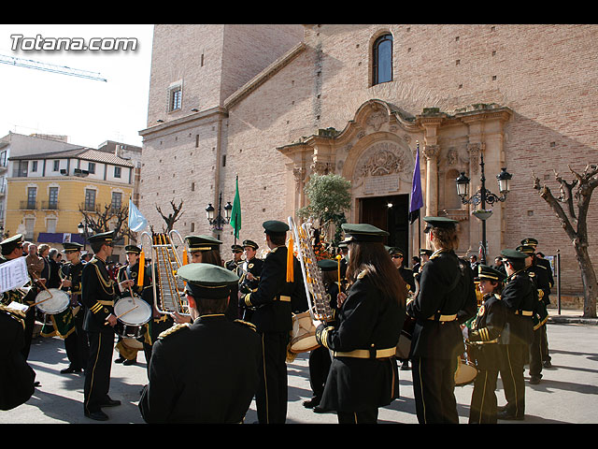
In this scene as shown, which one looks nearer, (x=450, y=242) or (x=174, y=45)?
(x=450, y=242)

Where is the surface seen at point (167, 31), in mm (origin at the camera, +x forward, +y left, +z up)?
(32562, 8914, 13102)

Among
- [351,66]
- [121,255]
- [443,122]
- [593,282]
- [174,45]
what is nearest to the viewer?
[593,282]

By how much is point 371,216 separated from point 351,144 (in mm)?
3544

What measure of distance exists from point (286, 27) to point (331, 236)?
18053 mm

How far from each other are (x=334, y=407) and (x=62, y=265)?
11.1m

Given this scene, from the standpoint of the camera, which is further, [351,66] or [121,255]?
[121,255]

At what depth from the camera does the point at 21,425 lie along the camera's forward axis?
15.9ft

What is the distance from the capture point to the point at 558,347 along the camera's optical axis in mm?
10344

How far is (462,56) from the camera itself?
2009cm

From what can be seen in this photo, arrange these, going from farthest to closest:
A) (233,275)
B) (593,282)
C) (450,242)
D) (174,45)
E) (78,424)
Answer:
1. (174,45)
2. (593,282)
3. (78,424)
4. (450,242)
5. (233,275)

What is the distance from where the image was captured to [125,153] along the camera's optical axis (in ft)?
182

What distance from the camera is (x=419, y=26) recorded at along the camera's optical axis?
21.8 metres

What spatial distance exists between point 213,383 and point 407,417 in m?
3.84

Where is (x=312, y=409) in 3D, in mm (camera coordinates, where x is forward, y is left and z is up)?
(5961, -168, -2294)

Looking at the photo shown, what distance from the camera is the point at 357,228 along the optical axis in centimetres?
358

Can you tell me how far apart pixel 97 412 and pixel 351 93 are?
802 inches

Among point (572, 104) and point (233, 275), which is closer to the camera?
point (233, 275)

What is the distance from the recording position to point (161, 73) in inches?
1271

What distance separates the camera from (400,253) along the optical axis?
902cm

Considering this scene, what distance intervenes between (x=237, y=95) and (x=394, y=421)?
24.5 metres

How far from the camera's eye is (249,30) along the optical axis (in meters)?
30.2

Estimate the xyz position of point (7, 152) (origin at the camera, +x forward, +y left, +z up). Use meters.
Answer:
(51.59, 31.42, 7.79)
